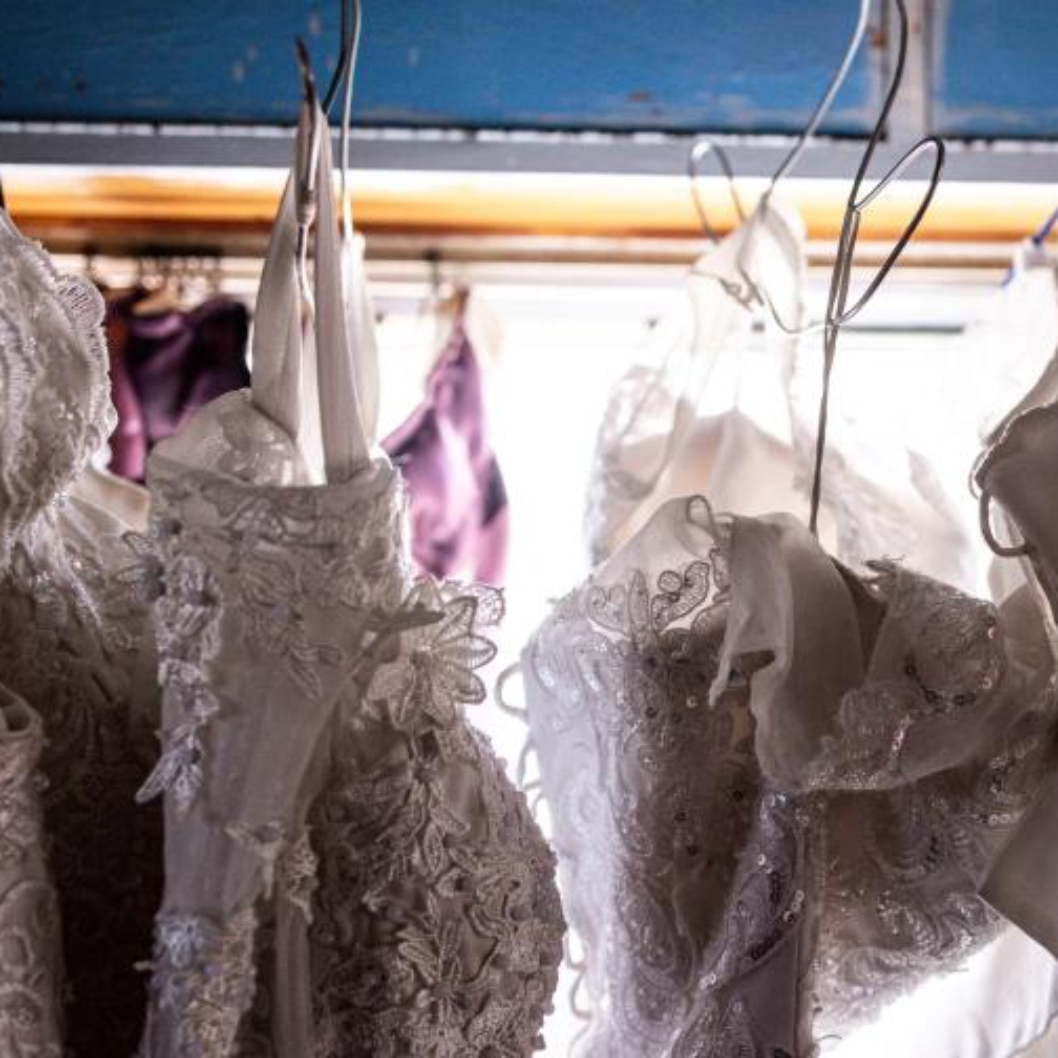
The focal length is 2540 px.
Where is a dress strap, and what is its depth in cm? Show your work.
Pixel: (290, 305)
Opposite edges: (307, 91), (328, 477)
Apparent span = sqrt((328 - 307)^2 + (477 - 91)^2) = 387 px
True span ≈ 20.7 cm
Depth = focal length * true span / apparent span = 2540 * 20.7 / 387 = 135.9 cm
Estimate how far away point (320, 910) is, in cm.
134.4
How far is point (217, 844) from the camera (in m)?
1.29
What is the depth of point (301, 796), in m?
1.33
